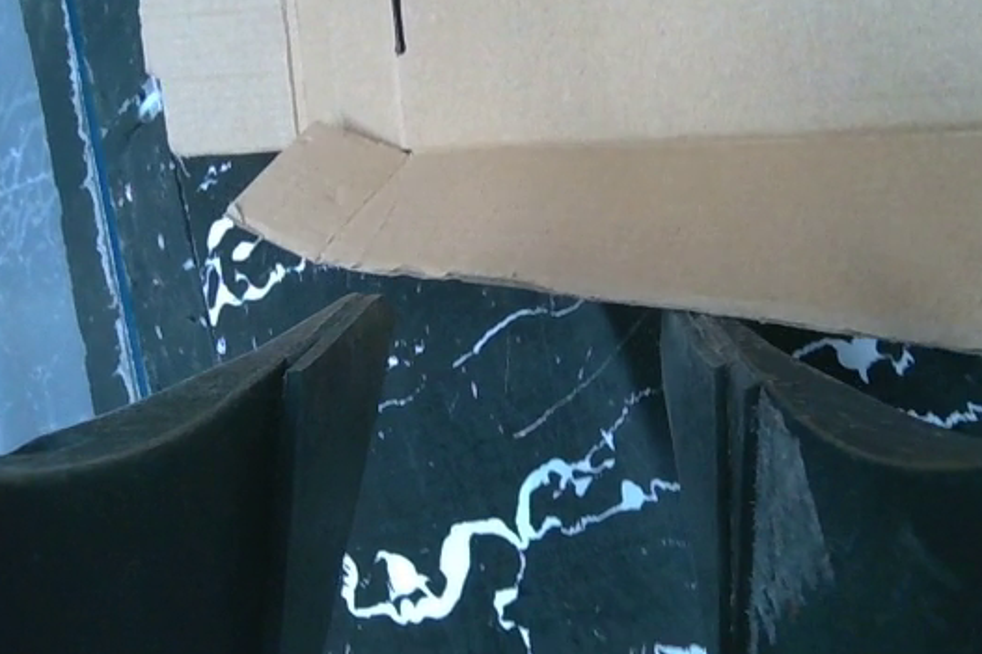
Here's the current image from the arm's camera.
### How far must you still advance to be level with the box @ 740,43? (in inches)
~1.8 inches

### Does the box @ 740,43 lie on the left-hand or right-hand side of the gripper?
right

